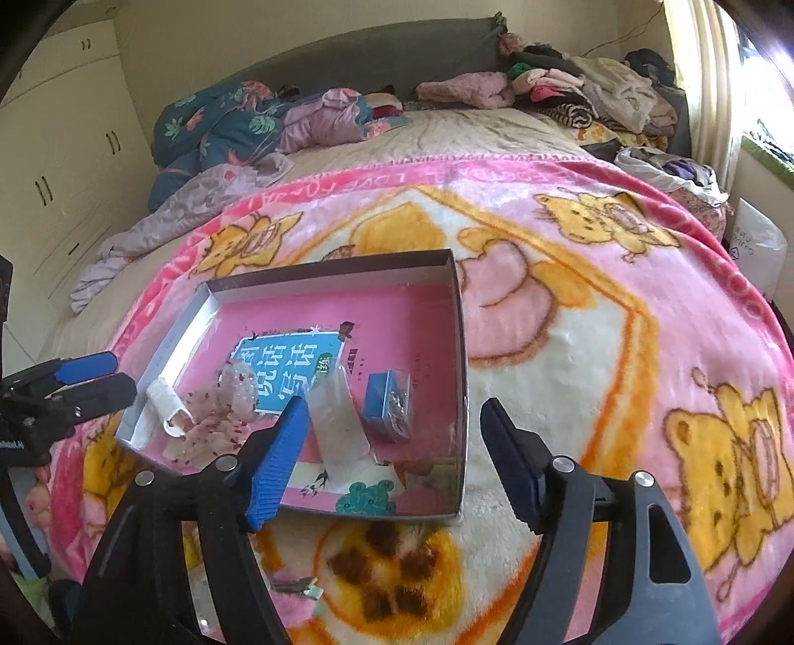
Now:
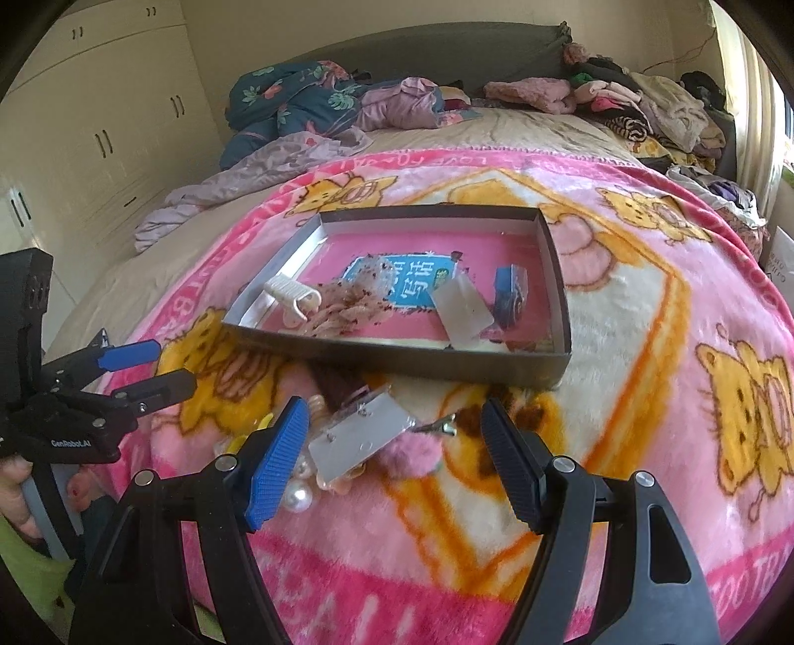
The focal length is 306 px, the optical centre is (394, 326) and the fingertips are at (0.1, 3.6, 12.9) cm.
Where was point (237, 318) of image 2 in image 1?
[131, 427]
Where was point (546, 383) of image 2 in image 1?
[441, 520]
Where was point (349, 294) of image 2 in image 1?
[216, 407]
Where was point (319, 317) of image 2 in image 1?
[193, 434]
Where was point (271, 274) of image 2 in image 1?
[155, 374]
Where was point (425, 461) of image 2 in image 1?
[292, 619]
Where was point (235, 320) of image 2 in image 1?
[127, 432]
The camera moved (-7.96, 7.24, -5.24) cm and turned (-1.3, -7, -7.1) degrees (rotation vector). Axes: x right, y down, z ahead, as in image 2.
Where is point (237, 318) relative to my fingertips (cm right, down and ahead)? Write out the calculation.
Same point in image 1: (131, 427)
Lens distortion: too large to triangulate
Depth ≈ 28.5 cm
Right of the camera ≈ -16.1 cm
Down from the camera ≈ -0.8 cm
Offset = (right, down, depth) − fingertips = (-16.1, -0.8, 28.5) − (0.1, 3.6, 12.9) = (-16.2, -4.4, 15.6) cm
If I closed now, would that point be between the fingertips? no
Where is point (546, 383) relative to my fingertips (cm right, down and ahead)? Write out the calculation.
Same point in image 1: (441, 520)
Lens distortion: too large to triangulate
Depth ≈ 19.8 cm
Right of the camera ≈ 11.0 cm
Down from the camera ≈ 4.1 cm
Offset = (right, down, depth) − fingertips = (11.0, 4.1, 19.8) − (0.1, 3.6, 12.9) = (10.9, 0.5, 6.9) cm
If I closed now, would that point be between the fingertips? no
